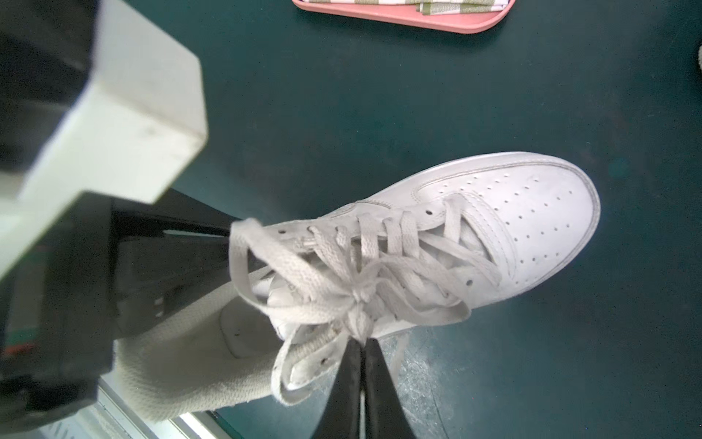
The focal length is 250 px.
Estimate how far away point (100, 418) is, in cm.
25.7
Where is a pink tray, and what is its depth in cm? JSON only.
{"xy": [461, 23], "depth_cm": 21.1}
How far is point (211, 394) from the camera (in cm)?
12.4
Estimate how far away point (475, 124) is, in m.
0.211
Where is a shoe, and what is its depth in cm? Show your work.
Position in the image: (469, 232)
Opposite edges: (124, 382), (571, 164)
Size in pixels = √((571 − 124)² + (382 − 164)²) = 497 px
True size ≈ 26.4 cm
Depth = focal length × true size ÷ size in pixels = 250 × 26.4 ÷ 497 = 13.3 cm
